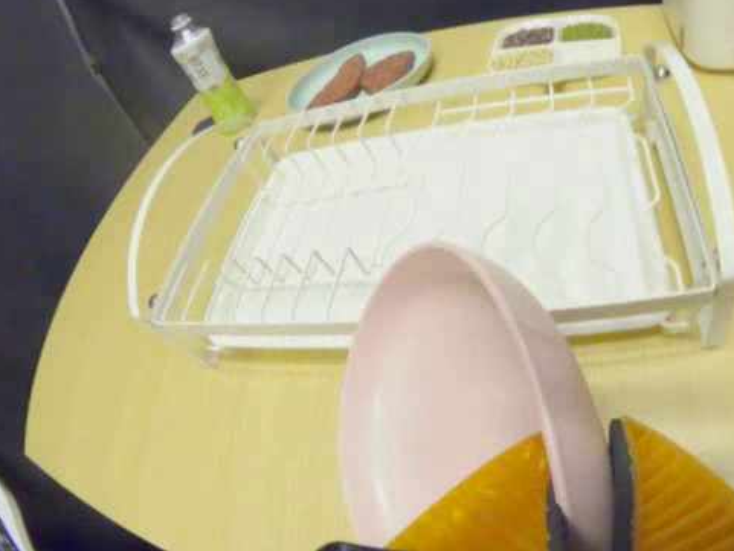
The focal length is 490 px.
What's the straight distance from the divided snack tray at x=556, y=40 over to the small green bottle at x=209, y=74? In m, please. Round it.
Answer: ~0.47 meters
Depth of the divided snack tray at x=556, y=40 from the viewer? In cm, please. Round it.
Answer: It's about 51 centimeters away.
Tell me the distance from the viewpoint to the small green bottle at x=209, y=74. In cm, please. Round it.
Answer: Approximately 60 centimeters.
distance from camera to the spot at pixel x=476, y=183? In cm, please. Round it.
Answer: I'd say 39 centimeters.
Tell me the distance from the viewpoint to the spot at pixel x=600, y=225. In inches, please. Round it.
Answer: Around 12 inches.
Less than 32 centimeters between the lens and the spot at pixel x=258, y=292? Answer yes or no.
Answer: No.
